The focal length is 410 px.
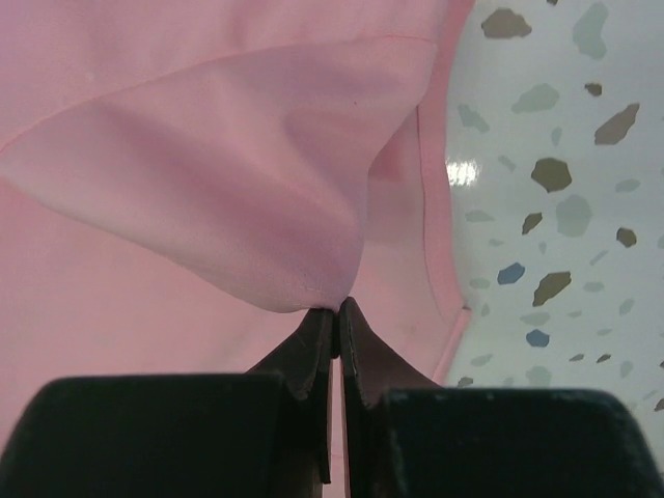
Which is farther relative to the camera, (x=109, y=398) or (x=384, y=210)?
(x=384, y=210)

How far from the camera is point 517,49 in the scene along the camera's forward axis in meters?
0.18

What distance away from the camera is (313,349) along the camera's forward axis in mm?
93

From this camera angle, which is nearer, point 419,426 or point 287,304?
point 419,426

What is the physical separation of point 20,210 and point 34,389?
139mm

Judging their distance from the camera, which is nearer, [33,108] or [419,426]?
[419,426]

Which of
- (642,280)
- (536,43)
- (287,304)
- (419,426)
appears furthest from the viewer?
(642,280)

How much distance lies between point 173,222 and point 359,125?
0.296 feet

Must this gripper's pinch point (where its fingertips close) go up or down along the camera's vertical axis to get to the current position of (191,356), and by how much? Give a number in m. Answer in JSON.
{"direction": "down", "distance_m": 0.047}

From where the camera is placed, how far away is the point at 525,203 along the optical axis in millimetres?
208

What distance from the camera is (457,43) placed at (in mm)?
176

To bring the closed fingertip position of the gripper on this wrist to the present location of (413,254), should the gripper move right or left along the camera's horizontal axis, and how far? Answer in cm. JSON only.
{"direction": "right", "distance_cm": 4.1}

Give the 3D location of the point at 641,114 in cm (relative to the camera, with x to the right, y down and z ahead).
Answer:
(14.0, -6.5, 18.7)

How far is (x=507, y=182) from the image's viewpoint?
8.01 inches

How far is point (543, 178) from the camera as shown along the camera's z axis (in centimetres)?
20.2

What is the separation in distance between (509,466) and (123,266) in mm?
244

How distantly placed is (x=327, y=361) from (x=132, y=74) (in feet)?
0.56

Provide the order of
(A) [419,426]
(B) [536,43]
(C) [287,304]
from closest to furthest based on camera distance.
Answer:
(A) [419,426], (C) [287,304], (B) [536,43]

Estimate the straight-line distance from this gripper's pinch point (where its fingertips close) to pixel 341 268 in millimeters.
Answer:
15

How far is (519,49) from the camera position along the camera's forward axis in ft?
0.58

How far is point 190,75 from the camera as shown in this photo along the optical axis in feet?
0.58

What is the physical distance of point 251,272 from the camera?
151 mm

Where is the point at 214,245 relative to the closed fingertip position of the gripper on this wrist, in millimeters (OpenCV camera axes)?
(-46, -22, 4)

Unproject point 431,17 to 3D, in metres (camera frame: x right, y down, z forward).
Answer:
(0.037, -0.097, 0.165)

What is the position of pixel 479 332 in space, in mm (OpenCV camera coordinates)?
(84, 47, 246)

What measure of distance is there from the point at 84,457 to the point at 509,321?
0.24 meters

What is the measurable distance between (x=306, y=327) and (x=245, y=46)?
0.438 ft
